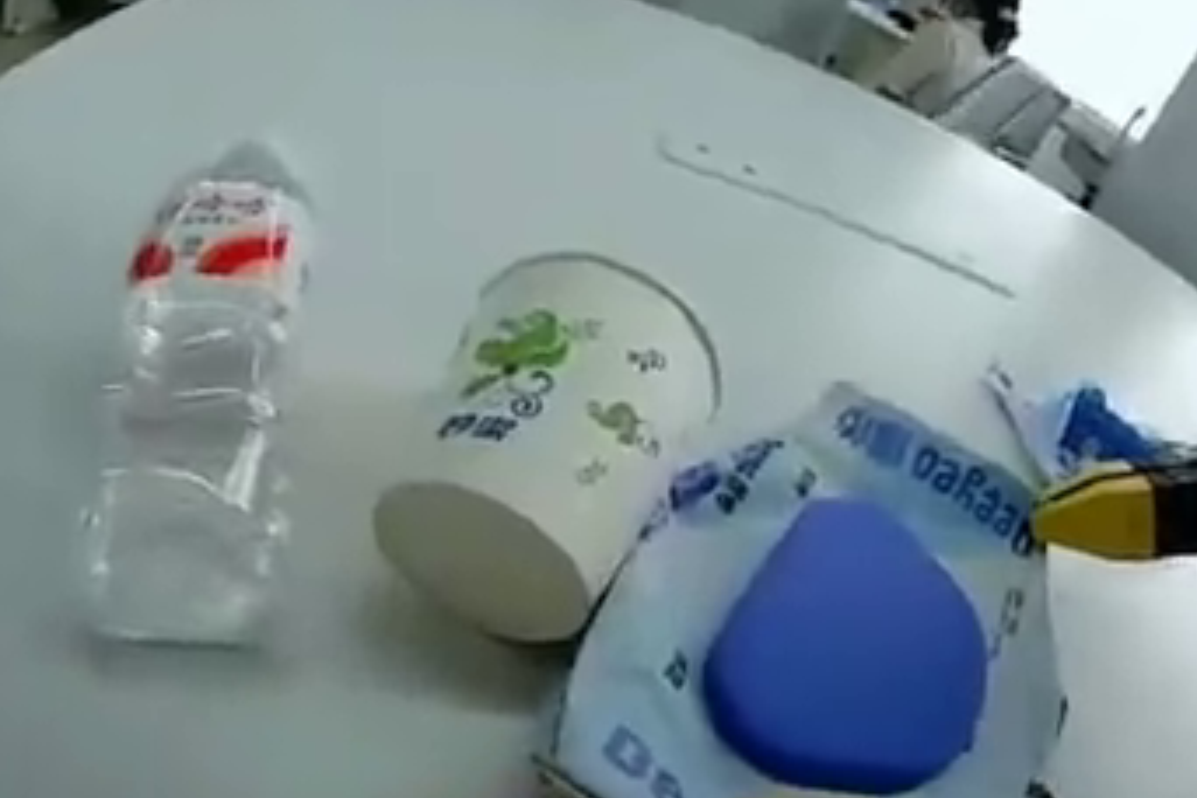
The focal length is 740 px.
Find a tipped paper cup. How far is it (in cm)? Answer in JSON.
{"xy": [537, 446], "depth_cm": 14.7}
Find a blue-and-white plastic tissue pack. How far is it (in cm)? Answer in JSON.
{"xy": [649, 670], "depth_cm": 14.6}
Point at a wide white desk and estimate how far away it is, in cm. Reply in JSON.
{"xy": [589, 78], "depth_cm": 49.6}
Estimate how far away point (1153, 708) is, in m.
0.254
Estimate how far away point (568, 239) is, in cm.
31.6
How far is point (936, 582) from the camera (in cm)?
21.2
